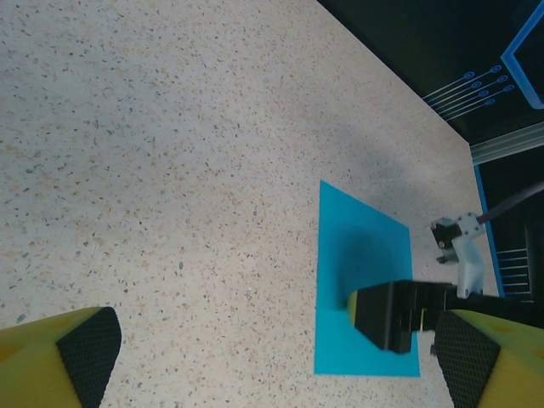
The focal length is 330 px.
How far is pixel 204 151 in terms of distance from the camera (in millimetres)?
278

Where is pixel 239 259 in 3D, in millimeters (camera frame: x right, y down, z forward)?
(-27, 46, 273)

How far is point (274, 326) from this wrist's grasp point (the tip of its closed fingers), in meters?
0.201

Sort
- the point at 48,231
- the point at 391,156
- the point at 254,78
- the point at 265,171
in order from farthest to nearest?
1. the point at 391,156
2. the point at 254,78
3. the point at 265,171
4. the point at 48,231

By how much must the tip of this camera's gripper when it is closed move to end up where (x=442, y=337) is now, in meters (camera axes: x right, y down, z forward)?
(0.045, 0.002, -0.004)

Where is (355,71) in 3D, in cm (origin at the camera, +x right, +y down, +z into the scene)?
(12.7, -20.0, 49.9)

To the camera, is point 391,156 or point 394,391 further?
point 391,156

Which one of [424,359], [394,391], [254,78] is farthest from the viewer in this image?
[424,359]

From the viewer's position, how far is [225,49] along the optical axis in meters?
0.325

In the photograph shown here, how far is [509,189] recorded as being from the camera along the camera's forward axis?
2.570ft

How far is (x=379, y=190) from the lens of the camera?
17.97 inches

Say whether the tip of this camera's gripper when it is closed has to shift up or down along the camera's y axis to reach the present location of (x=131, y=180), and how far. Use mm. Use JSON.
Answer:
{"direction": "up", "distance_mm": 50}

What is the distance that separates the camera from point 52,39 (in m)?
0.218

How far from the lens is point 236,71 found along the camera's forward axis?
0.328 meters

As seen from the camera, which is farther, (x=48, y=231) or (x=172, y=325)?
(x=172, y=325)

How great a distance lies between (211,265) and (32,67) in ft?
0.578

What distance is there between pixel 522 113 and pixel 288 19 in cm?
60.9

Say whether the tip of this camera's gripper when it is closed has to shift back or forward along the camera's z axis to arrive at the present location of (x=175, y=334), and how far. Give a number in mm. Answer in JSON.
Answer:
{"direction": "forward", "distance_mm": 131}

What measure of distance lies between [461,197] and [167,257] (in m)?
0.648

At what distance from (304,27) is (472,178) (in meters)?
0.555

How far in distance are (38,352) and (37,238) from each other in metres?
0.150

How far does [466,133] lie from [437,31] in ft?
1.119

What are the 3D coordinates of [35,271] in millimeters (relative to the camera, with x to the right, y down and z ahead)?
(-131, 38, 181)

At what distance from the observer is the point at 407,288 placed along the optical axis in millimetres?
284

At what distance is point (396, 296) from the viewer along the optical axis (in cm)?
28.7

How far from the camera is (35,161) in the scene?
19.5 centimetres

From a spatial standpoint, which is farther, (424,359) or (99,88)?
(424,359)
